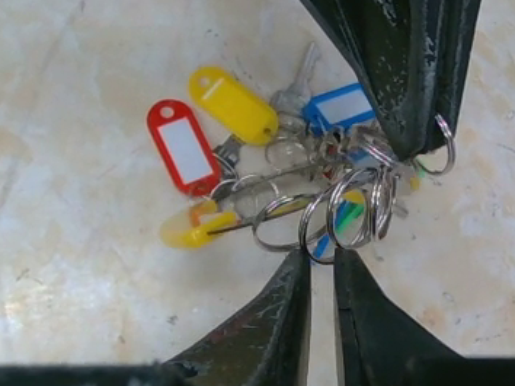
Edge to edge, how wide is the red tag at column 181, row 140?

approx. 21 millimetres

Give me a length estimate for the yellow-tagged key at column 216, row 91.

approx. 49 millimetres

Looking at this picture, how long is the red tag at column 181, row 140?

approx. 49 millimetres

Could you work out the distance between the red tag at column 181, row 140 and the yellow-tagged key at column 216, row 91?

approx. 29 millimetres

